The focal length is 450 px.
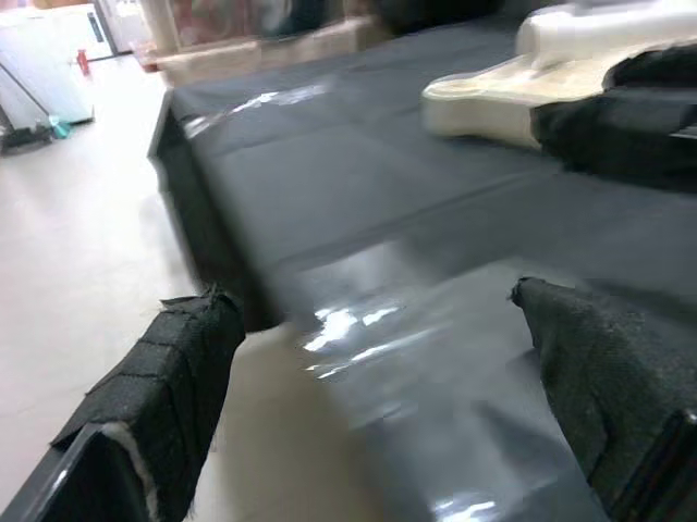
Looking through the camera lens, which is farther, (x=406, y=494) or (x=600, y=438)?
(x=406, y=494)

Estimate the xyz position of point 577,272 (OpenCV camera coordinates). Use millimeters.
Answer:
(109, 5, 219)

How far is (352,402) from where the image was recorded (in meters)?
0.17

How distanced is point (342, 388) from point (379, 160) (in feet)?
0.74

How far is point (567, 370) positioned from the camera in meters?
0.08

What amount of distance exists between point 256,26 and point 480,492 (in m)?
1.11

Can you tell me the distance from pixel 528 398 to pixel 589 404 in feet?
0.31

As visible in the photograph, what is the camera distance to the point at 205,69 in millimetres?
1008

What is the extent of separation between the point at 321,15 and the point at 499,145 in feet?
3.02

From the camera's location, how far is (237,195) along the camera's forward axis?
33.6cm

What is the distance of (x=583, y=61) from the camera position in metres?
0.40

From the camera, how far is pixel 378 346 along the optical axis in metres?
0.19

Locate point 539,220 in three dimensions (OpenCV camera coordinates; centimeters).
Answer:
(10.8, -2.5, 26.2)

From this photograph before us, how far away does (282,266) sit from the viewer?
0.25m

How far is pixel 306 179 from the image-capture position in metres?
0.34

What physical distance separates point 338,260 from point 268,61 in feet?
3.15

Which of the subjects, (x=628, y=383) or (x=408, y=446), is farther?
(x=408, y=446)

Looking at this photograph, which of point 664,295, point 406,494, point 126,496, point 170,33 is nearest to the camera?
point 126,496

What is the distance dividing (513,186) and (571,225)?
0.188ft

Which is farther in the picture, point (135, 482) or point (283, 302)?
point (283, 302)

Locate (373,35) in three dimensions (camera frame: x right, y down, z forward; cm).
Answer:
(3.8, -52.8, 102.5)

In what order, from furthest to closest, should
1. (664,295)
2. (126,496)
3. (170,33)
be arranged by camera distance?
(170,33) → (664,295) → (126,496)

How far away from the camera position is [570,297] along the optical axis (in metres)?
0.09
